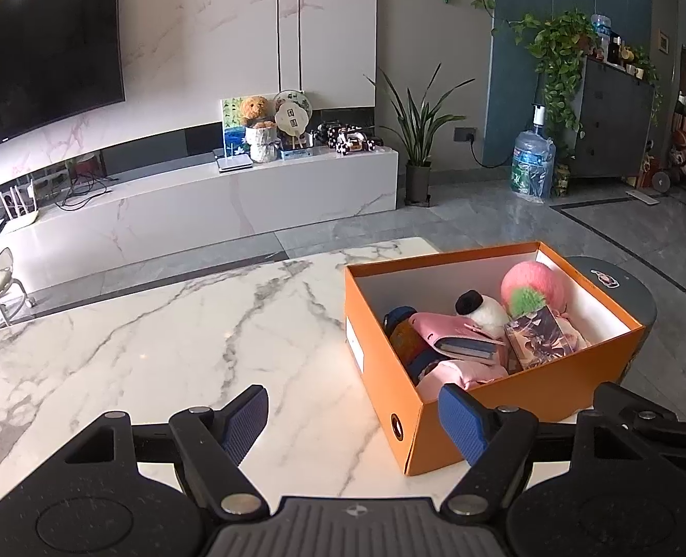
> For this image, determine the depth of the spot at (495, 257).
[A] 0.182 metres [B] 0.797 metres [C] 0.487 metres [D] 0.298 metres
[C] 0.487 metres
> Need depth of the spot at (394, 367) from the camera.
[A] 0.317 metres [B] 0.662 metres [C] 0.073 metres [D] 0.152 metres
[A] 0.317 metres
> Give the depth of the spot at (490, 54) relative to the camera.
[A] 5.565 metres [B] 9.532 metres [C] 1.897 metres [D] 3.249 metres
[C] 1.897 metres
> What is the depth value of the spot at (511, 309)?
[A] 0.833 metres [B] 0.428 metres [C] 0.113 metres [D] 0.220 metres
[B] 0.428 metres
